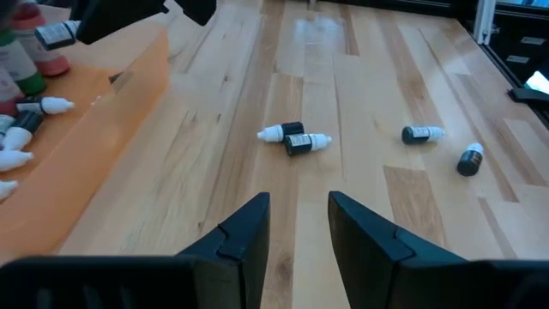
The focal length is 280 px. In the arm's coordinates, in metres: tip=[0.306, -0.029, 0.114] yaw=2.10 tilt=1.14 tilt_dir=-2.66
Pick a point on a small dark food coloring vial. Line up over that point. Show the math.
Small dark food coloring vial: at (469, 162)
Spot straight below the gripper: (273, 306)
Error right in the image ≈ 0.198 m
Error up in the image ≈ 0.132 m
Image right, in the arm's axes = (cos(yaw), sin(yaw)) = (cos(2.10), sin(2.10)) = (-0.505, 0.863)
Image up, in the arm's axes = (-sin(yaw), cos(yaw)) = (-0.863, -0.505)
Move = error right × image right + error up × image up = 0.198 × (-0.505, 0.863) + 0.132 × (-0.863, -0.505) = (-0.214, 0.104) m
Goal = tip + move = (0.306, -0.029) + (-0.214, 0.104) = (0.092, 0.075) m
Length of the move = √((-0.214)² + 0.104²) = 0.238 m
Lined up to begin with (within 0.02 m)? 0.238 ≥ 0.02, so no
